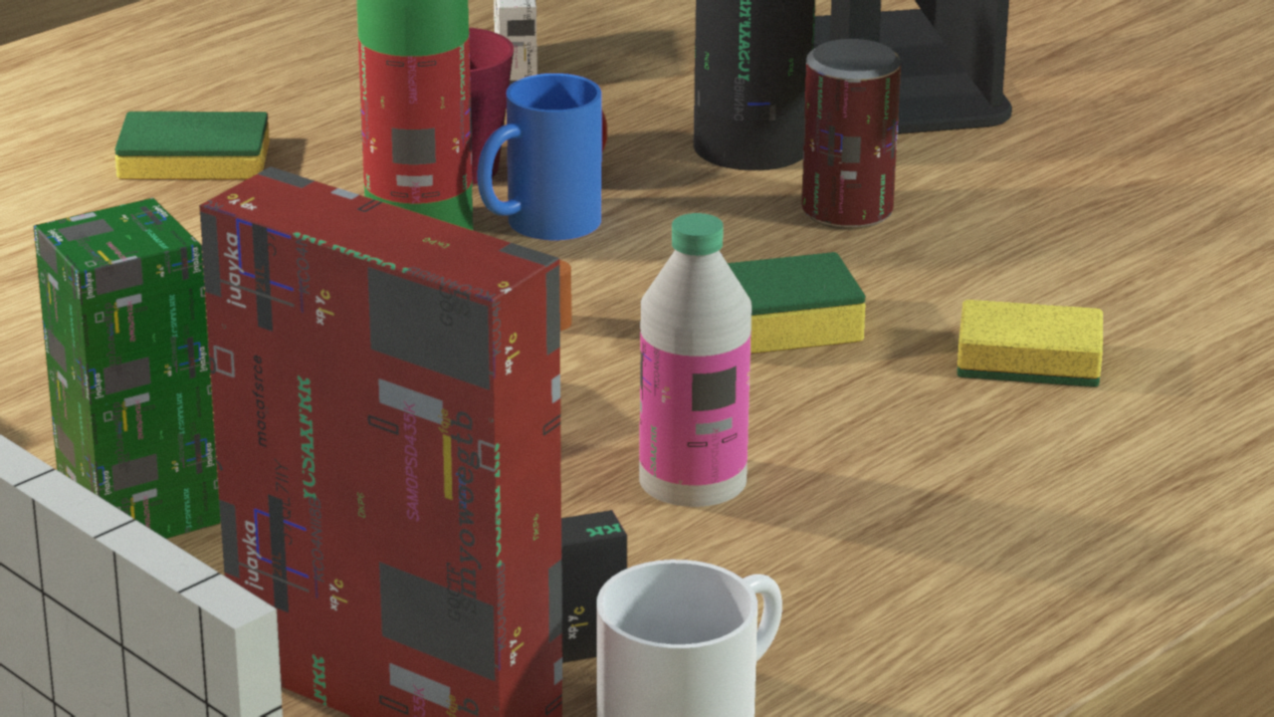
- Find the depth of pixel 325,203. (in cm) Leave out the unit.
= 157
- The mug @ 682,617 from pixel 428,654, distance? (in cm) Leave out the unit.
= 15
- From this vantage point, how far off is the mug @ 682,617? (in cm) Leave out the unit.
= 167
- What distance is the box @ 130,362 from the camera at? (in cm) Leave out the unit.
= 176
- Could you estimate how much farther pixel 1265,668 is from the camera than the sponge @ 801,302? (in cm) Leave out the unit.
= 98
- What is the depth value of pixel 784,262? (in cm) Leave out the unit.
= 207
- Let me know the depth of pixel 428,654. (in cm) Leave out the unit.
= 161
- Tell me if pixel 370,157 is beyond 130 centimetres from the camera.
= Yes.
